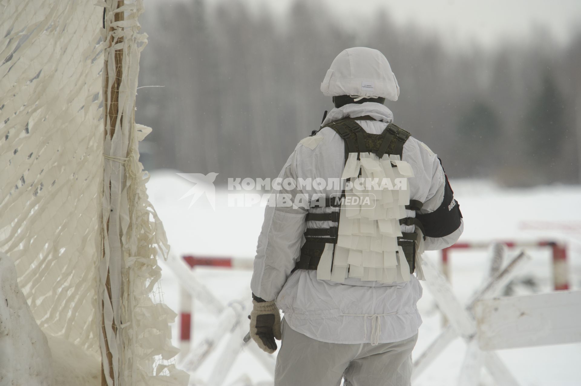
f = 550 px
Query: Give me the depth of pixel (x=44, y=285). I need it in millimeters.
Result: ~2020 millimeters
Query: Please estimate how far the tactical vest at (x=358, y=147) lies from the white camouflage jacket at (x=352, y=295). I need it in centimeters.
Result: ~48.2 centimeters
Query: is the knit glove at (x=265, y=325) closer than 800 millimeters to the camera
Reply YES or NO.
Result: NO
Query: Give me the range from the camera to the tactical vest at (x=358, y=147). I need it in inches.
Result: ~70.9 inches
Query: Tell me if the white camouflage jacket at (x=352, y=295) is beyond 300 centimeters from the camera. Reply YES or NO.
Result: NO
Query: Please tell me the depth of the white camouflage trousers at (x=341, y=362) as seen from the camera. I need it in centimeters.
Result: ~179.4 centimeters
